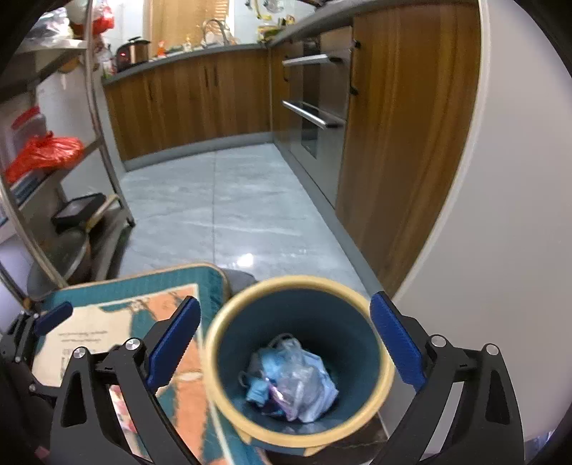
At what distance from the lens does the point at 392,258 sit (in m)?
0.462

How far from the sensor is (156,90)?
104.0 centimetres

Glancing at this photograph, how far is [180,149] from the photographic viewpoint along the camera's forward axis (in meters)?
1.397

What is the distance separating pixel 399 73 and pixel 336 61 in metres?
0.255

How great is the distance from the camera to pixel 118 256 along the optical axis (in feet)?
2.360

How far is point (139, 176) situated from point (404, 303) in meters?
1.648

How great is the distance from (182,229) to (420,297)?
85.1cm

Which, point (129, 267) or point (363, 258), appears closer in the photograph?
point (363, 258)

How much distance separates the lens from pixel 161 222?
87.5cm

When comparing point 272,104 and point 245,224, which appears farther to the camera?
point 272,104

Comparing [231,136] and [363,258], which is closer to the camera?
[363,258]

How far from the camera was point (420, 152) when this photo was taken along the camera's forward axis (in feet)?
1.036

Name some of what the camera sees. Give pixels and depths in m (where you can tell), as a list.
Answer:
- steel rack (55,175)
- white wall (501,215)
- wooden cabinets (393,125): 0.362 m
- red plastic bag (43,154)
- bin (297,361): 0.348 m

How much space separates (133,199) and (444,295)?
138.9cm

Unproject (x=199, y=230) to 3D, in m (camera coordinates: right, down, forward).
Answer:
(-0.348, -0.026, 0.836)

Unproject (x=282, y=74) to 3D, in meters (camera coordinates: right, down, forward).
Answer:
(-0.018, -0.870, 0.949)

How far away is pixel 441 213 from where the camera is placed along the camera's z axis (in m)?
0.200

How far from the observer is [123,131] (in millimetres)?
1144
